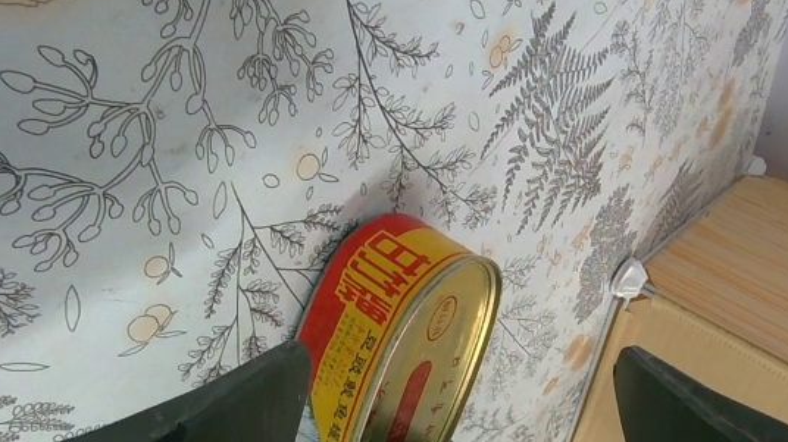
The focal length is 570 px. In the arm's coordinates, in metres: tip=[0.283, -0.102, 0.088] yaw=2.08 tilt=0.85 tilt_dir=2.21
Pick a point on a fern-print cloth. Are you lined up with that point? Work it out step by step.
Fern-print cloth: at (222, 94)
Going straight down, the gripper lands at: (277, 229)
Offset right in the picture ≈ -0.005 m
Offset up in the picture ≈ 0.049 m
Picture right, in the arm's axes = (cos(yaw), sin(yaw)) = (cos(2.08), sin(2.08)) = (-0.487, 0.873)
Picture up, in the arm's axes = (-sin(yaw), cos(yaw)) = (-0.873, -0.487)
Move = offset right * picture right + offset up * picture up = -0.005 * (-0.487, 0.873) + 0.049 * (-0.873, -0.487) = (-0.040, -0.028) m
Target = tip + move = (0.283, -0.102) + (-0.040, -0.028) = (0.243, -0.130) m
Distance to move = sqrt((-0.040)^2 + (-0.028)^2) = 0.049 m
Lined up (within 0.02 m)? 0.049 >= 0.02, so no
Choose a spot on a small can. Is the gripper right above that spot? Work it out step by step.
Small can: at (396, 329)
Going straight down, the gripper lands at: (277, 229)
Offset right in the picture ≈ 0.008 m
Offset up in the picture ≈ -0.024 m
Picture right, in the arm's axes = (cos(yaw), sin(yaw)) = (cos(2.08), sin(2.08)) = (-0.487, 0.873)
Picture up, in the arm's axes = (-sin(yaw), cos(yaw)) = (-0.873, -0.487)
Move = offset right * picture right + offset up * picture up = 0.008 * (-0.487, 0.873) + (-0.024) * (-0.873, -0.487) = (0.017, 0.019) m
Target = tip + move = (0.283, -0.102) + (0.017, 0.019) = (0.300, -0.083) m
Distance to move = sqrt(0.017^2 + 0.019^2) = 0.025 m
Lined up (within 0.02 m)? 0.025 >= 0.02, so no
